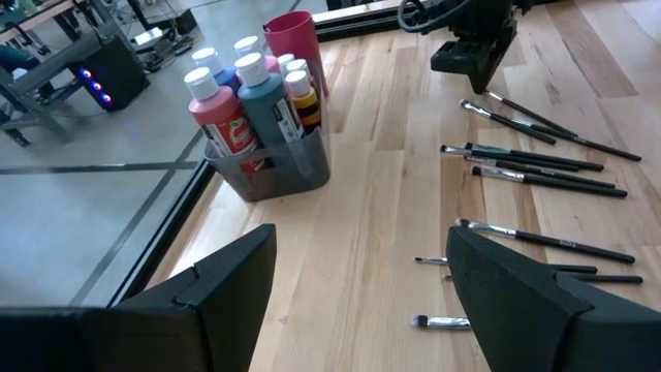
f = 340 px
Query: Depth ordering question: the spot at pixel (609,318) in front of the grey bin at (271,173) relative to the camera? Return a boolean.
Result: True
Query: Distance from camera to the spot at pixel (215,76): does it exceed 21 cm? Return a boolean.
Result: True
